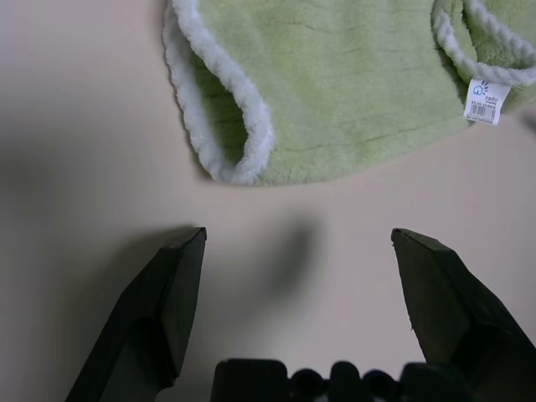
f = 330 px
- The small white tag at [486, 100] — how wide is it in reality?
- That'd be about 1.9cm.
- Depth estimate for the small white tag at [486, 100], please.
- Maybe 18.2cm.
